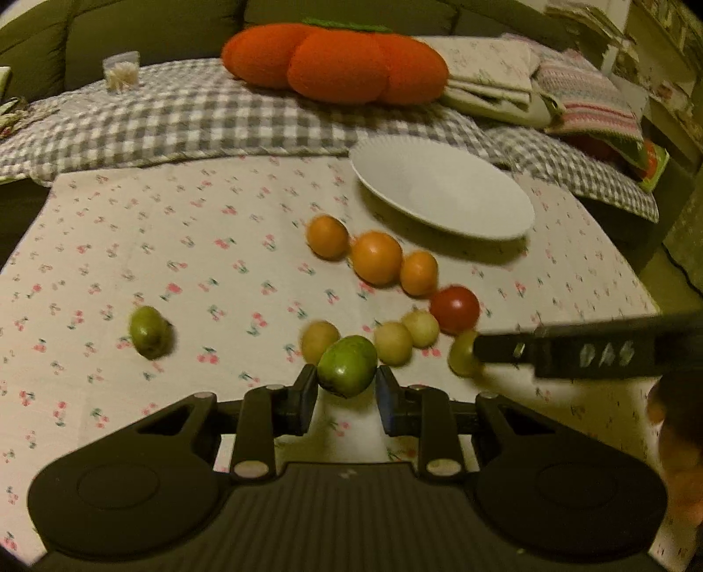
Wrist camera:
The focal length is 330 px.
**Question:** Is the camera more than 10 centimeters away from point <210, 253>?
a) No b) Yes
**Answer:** b

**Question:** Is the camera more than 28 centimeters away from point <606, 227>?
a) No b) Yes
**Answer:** b

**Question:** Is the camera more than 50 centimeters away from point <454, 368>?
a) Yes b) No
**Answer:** b

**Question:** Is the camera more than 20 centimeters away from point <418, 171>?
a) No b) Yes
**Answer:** b

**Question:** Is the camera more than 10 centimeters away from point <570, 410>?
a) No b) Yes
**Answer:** b

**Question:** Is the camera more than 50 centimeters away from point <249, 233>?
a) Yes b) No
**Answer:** b

